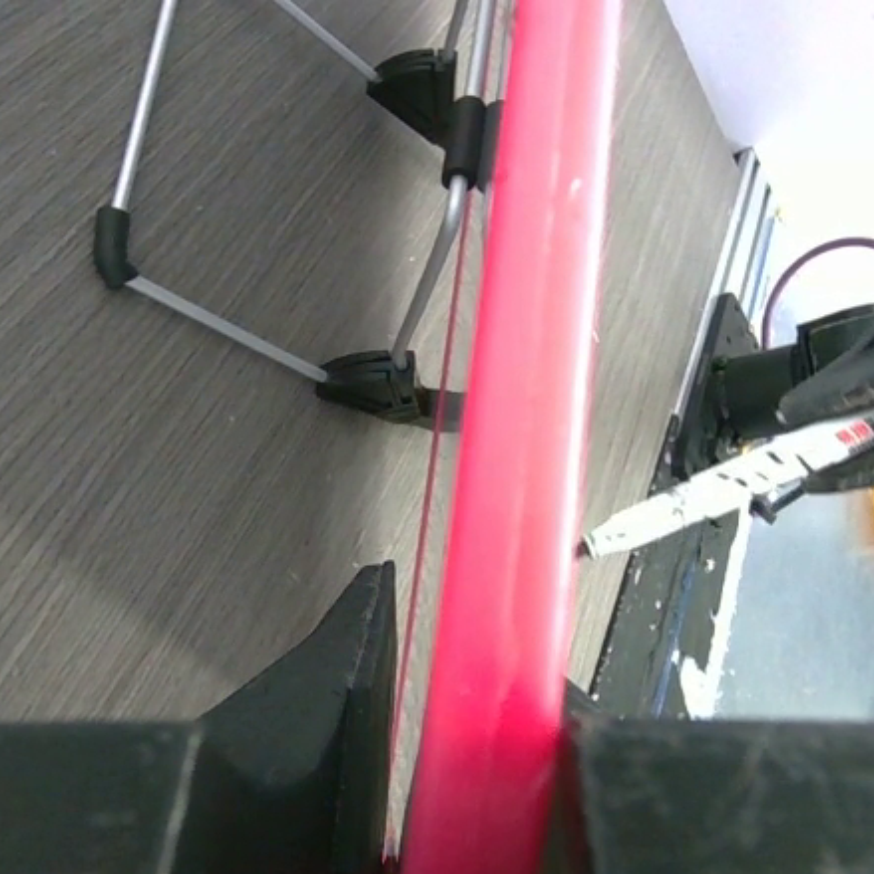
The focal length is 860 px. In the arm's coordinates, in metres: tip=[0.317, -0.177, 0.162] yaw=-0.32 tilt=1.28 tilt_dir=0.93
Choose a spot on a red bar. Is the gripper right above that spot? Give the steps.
Red bar: at (506, 618)
Going straight down, the gripper lands at: (43, 638)
Error right in the image ≈ -0.057 m (as if seen from straight overhead; perspective puts the point's pixel right of the landing spot)
Error up in the image ≈ -0.016 m (as if seen from straight overhead; perspective puts the point's pixel above the landing spot)
Image right, in the arm's axes = (cos(yaw), sin(yaw)) = (cos(-0.32), sin(-0.32)) = (0.949, -0.315)
Image up, in the arm's axes = (-sin(yaw), cos(yaw)) = (0.315, 0.949)
Move = error right × image right + error up × image up = -0.057 × (0.949, -0.315) + (-0.016) × (0.315, 0.949) = (-0.059, 0.003) m
Goal = tip + move = (0.317, -0.177) + (-0.059, 0.003) = (0.258, -0.174) m
Distance to move = √((-0.059)² + 0.003²) = 0.059 m
Lined up (within 0.02 m)? 0.059 ≥ 0.02, so no
